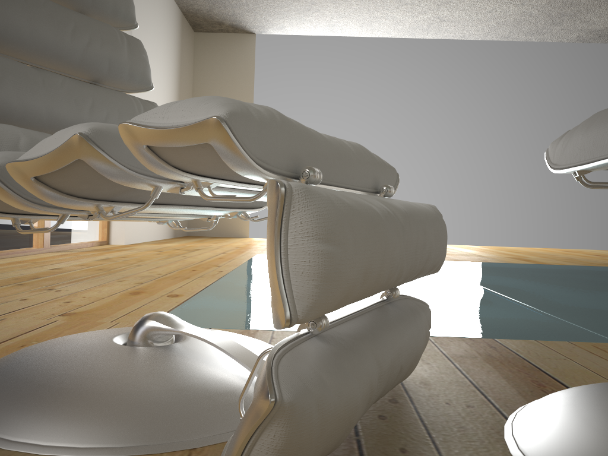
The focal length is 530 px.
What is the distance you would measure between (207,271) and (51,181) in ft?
6.35

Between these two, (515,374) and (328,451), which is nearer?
(328,451)

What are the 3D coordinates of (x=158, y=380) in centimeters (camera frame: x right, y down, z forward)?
(-19, 22, 69)

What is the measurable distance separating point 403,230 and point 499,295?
1522 millimetres

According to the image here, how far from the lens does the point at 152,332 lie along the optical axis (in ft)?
2.66

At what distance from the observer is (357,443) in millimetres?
633

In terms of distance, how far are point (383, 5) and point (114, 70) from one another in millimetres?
4772

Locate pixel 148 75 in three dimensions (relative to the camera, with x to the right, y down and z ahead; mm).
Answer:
(-351, -308, 1189)

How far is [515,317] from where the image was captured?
60.0 inches

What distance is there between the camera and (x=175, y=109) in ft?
1.63

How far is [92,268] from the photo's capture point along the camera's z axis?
245 centimetres

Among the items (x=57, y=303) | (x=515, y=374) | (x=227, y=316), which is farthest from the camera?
(x=57, y=303)

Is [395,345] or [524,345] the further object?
[524,345]

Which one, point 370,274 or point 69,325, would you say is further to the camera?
point 69,325

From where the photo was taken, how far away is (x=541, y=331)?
1332mm

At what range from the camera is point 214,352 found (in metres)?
0.80

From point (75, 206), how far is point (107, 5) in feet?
2.26

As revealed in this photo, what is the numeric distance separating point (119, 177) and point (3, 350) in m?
0.63

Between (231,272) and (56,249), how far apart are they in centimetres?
153

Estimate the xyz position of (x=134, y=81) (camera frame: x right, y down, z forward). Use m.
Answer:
(-0.38, -0.29, 1.16)

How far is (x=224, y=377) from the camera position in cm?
72

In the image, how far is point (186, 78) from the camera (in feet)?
19.8

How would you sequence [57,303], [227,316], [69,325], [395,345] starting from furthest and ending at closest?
1. [57,303]
2. [227,316]
3. [69,325]
4. [395,345]
